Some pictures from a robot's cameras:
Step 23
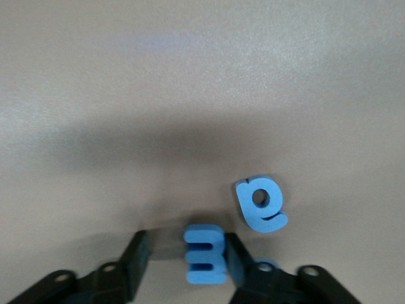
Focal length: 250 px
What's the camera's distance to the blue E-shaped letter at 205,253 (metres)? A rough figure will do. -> By my estimate, the blue E-shaped letter at 205,253 is 0.14 m from the camera.
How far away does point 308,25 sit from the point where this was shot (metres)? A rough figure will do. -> From the lens, point 308,25 is about 0.12 m away.
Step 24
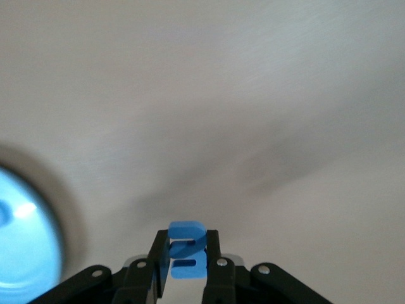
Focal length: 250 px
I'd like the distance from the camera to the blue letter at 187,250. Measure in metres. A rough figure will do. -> Measured from the camera, the blue letter at 187,250 is 0.14 m away.
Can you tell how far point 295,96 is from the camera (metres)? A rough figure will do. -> The distance between the lens and point 295,96 is 0.20 m.
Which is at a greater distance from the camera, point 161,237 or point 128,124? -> Out of point 161,237 and point 128,124, the one further from the camera is point 128,124.
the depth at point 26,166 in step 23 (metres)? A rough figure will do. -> The camera is separated from point 26,166 in step 23 by 0.14 m.
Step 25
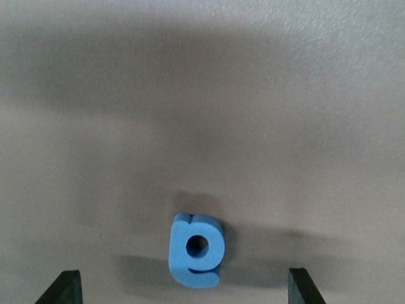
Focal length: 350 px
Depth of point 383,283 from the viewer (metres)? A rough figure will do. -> Measured from the camera, point 383,283 is 0.15 m away.
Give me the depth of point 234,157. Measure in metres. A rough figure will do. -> Relative to the camera, point 234,157 sits at a depth of 0.14 m.
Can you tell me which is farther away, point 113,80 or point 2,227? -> Between point 113,80 and point 2,227, the more distant from the lens is point 2,227.
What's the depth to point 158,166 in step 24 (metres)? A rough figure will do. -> Relative to the camera, point 158,166 in step 24 sits at a depth of 0.23 m.
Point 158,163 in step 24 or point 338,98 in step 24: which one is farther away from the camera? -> Out of point 158,163 in step 24 and point 338,98 in step 24, the one further from the camera is point 158,163 in step 24.
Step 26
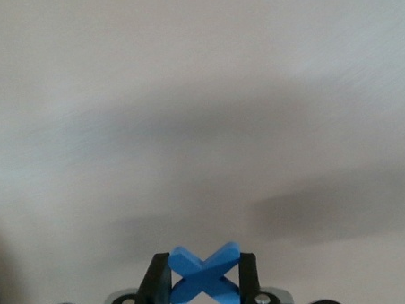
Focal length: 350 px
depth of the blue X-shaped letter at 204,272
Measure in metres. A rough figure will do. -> The blue X-shaped letter at 204,272 appears at a camera distance of 0.15 m.
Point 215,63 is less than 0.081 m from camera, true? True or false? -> false
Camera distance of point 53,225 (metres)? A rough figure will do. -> Along the camera's viewing axis, point 53,225 is 0.24 m out.
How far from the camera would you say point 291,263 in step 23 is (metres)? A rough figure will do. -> In camera coordinates, point 291,263 in step 23 has a depth of 0.14 m.
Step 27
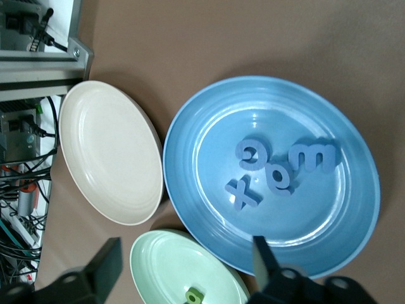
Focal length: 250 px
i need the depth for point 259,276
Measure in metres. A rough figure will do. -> Relative to the camera, point 259,276 sits at a depth of 0.12 m.
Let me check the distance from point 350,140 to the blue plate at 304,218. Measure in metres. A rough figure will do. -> Point 350,140 and the blue plate at 304,218 are 0.09 m apart.
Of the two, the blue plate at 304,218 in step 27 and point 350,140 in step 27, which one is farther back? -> For the blue plate at 304,218 in step 27 versus point 350,140 in step 27, the deeper object is the blue plate at 304,218 in step 27.
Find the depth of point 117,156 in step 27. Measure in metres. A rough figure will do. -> In camera coordinates, point 117,156 in step 27 has a depth of 0.34 m.
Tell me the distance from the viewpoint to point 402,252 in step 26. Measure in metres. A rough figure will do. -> By my estimate, point 402,252 in step 26 is 0.18 m from the camera.
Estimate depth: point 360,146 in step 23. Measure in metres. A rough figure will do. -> Measured from the camera, point 360,146 in step 23 is 0.13 m away.
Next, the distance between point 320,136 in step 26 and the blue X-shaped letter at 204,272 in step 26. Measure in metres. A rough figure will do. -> The direct distance between point 320,136 in step 26 and the blue X-shaped letter at 204,272 in step 26 works out to 0.09 m.
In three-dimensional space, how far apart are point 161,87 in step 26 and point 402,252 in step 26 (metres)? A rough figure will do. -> The actual distance between point 161,87 in step 26 and point 402,252 in step 26 is close to 0.16 m.
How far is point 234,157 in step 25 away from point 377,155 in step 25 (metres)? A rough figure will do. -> Point 377,155 in step 25 lies at a distance from point 234,157 in step 25 of about 0.06 m.
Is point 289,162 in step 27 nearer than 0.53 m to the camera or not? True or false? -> true
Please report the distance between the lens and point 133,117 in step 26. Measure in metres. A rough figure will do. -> The depth at point 133,117 in step 26 is 0.21 m.
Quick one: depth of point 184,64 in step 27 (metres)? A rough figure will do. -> Looking through the camera, point 184,64 in step 27 is about 0.25 m away.
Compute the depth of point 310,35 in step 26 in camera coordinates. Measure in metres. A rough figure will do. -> Point 310,35 in step 26 lies at roughly 0.18 m from the camera.
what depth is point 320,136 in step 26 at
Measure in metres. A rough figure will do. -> Seen from the camera, point 320,136 in step 26 lies at a depth of 0.18 m.
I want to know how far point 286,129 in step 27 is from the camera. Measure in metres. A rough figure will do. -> Looking through the camera, point 286,129 in step 27 is about 0.21 m away.
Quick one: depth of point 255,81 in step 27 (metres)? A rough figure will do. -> Looking through the camera, point 255,81 in step 27 is about 0.20 m away.
